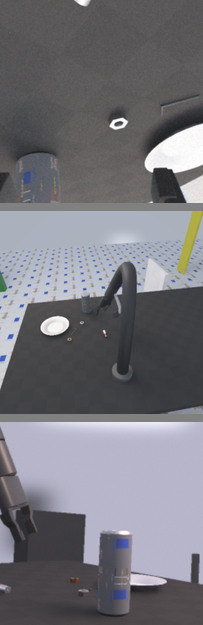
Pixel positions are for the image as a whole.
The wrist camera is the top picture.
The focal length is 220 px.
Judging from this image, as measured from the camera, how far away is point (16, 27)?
0.537 ft

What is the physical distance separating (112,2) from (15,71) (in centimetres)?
9.7

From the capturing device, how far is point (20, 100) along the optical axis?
8.57 inches

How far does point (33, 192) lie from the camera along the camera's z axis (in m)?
0.25

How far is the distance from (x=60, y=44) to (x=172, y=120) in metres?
0.19

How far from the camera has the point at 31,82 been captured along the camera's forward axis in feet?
0.67

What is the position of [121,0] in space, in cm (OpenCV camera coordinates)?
(1.5, -7.2, 16.1)

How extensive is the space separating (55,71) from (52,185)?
145 mm

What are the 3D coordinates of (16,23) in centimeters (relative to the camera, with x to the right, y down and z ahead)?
(-5.8, -5.4, 16.2)

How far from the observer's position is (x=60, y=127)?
261 millimetres

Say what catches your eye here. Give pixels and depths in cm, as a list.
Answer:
- plate (194, 146): 36.3 cm
- nut (116, 118): 25.3 cm
- hex key (176, 102): 26.1 cm

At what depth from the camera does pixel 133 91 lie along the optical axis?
9.28 inches

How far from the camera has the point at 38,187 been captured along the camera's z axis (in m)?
0.25

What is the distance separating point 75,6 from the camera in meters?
0.16

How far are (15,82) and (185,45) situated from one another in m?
0.16
